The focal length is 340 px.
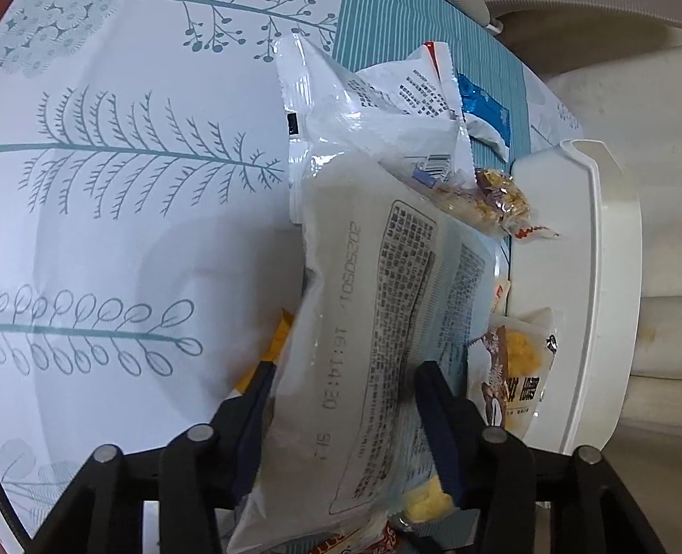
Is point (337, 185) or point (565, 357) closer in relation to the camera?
point (337, 185)

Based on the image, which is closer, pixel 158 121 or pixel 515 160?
pixel 158 121

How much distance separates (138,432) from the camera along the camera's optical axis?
0.421 ft

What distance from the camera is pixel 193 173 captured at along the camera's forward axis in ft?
0.461

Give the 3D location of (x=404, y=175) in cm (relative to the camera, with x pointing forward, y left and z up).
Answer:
(15.1, -3.0, 4.8)

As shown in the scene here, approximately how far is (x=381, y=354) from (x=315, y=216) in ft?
0.148

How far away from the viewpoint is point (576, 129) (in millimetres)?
375

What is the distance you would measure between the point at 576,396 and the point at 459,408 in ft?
0.597

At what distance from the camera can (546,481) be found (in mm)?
60

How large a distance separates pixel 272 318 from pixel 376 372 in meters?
0.080

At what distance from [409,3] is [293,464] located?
1.018 feet

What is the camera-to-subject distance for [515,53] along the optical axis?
47.2cm

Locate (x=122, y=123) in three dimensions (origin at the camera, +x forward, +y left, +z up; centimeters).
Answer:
(12.0, 10.2, 7.2)

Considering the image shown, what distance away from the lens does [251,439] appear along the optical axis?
0.077 m

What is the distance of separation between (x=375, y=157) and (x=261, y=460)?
0.411 ft

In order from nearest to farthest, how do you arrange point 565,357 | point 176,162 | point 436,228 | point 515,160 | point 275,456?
point 275,456, point 436,228, point 176,162, point 565,357, point 515,160

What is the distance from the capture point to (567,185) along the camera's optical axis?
0.208m

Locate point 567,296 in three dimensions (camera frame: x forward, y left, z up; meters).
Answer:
(0.209, -0.169, -0.013)

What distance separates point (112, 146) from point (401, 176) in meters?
0.137

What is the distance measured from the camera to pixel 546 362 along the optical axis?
7.52 inches

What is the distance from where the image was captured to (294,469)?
0.084 m

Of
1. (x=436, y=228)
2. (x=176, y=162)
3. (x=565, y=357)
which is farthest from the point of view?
(x=565, y=357)
